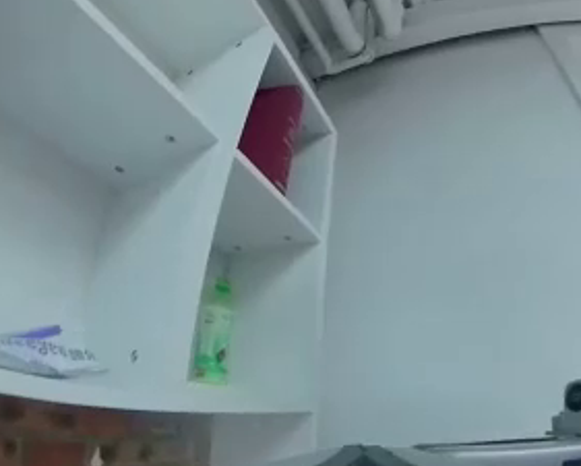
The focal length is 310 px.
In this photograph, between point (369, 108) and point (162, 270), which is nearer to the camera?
point (162, 270)

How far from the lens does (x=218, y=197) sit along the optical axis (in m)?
0.395

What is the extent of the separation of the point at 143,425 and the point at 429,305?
72.4 cm

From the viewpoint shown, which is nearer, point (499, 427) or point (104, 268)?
point (104, 268)

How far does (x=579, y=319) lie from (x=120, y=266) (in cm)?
92.8

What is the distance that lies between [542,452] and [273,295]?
21.77 inches

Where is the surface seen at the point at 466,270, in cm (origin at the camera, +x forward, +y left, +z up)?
(74.7, -46.8, -8.9)

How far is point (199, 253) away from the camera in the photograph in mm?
353

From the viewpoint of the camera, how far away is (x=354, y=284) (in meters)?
0.917

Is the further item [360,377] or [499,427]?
[360,377]

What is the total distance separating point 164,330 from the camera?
307 millimetres

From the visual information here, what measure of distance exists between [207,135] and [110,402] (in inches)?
12.59

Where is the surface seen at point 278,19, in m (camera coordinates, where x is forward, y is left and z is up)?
(1.283, 0.084, 0.920)

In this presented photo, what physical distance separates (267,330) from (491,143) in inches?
35.33

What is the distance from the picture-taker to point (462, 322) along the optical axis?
2.262 feet

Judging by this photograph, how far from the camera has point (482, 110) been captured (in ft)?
3.175

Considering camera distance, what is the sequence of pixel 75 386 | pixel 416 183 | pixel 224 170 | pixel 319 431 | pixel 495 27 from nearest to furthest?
pixel 75 386 < pixel 224 170 < pixel 319 431 < pixel 416 183 < pixel 495 27

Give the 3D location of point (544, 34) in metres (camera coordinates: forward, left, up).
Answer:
(0.980, -1.003, 0.911)

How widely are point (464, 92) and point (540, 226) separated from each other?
2.100 ft

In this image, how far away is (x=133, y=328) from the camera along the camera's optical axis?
33.7cm

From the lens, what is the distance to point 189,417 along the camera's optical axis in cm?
60.6

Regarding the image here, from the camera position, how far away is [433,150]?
0.997 m

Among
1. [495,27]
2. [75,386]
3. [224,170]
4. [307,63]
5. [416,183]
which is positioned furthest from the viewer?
[307,63]
